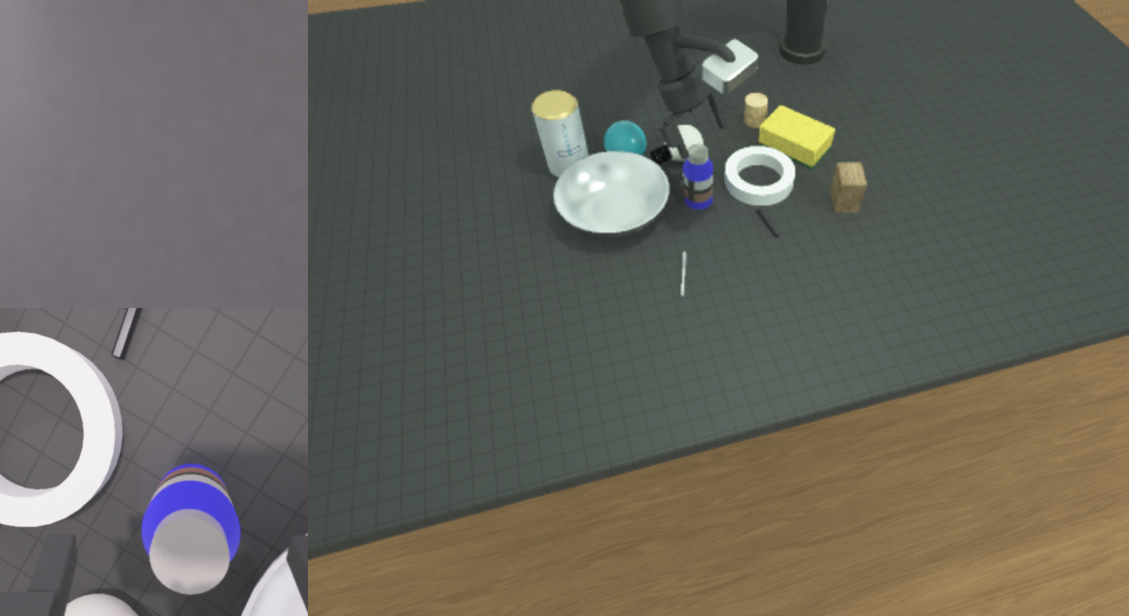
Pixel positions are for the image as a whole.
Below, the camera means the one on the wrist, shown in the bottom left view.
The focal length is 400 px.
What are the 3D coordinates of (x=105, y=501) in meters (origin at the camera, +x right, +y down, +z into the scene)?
(-0.031, 0.025, 0.253)

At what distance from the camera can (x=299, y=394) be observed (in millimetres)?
233

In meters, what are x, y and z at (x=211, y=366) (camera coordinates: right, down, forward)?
(0.034, -0.056, 0.236)

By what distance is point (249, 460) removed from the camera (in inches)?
9.49

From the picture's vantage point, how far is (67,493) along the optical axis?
23.0cm

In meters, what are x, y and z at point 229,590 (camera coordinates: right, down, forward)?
(0.047, 0.080, 0.253)

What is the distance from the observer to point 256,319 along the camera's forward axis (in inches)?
9.07

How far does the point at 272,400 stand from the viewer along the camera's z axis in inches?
9.26

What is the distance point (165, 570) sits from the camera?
15.3cm

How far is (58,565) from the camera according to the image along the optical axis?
0.372ft

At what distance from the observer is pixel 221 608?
25.5 cm

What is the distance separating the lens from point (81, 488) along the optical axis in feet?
0.75
